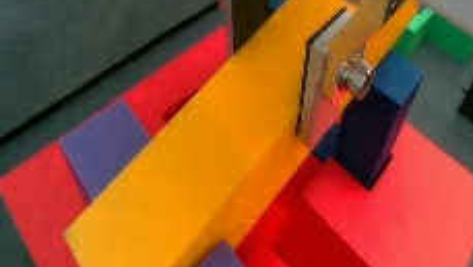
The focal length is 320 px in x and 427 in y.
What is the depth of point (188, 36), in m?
0.373
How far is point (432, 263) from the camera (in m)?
0.188
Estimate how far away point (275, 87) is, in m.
0.136
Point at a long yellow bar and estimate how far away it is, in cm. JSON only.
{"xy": [224, 160], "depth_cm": 12.3}
